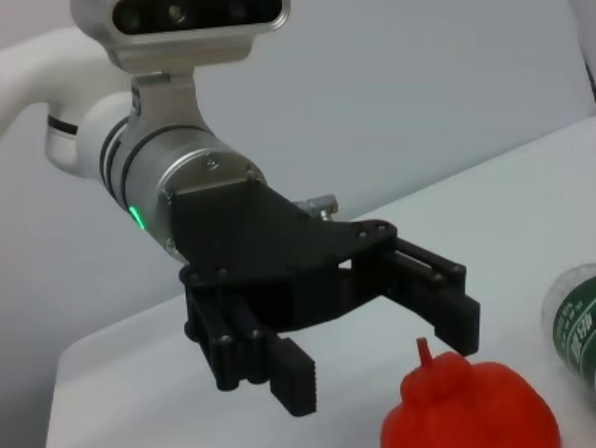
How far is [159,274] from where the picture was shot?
0.87 metres

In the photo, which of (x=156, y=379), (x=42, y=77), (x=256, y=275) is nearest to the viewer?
(x=256, y=275)

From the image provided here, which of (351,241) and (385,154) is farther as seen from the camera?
(385,154)

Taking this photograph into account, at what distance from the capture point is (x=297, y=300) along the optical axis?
321mm

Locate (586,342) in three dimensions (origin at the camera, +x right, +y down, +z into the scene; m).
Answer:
(0.141, 0.058, 0.420)

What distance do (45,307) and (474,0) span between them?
51.0cm

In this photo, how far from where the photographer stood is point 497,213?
29.57 inches

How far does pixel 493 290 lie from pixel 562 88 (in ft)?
1.18

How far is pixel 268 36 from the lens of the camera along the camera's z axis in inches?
32.65

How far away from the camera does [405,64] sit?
858 millimetres

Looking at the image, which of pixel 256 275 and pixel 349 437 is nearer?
pixel 256 275

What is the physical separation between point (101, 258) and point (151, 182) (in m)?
0.49

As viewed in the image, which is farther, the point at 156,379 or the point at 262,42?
the point at 262,42

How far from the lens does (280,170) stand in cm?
86.7

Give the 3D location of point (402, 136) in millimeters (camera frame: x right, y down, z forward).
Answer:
(106, -89, 879)

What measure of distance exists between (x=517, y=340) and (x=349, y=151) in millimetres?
376

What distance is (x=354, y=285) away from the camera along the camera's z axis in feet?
1.12

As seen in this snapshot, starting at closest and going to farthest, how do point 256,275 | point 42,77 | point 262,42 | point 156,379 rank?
point 256,275 < point 42,77 < point 156,379 < point 262,42

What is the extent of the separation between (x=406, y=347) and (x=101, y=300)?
38.0 cm

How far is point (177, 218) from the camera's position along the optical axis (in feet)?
1.17

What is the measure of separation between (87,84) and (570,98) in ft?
1.90

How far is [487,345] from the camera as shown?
550 mm

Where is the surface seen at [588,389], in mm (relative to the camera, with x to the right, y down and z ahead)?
(156, 90, 464)
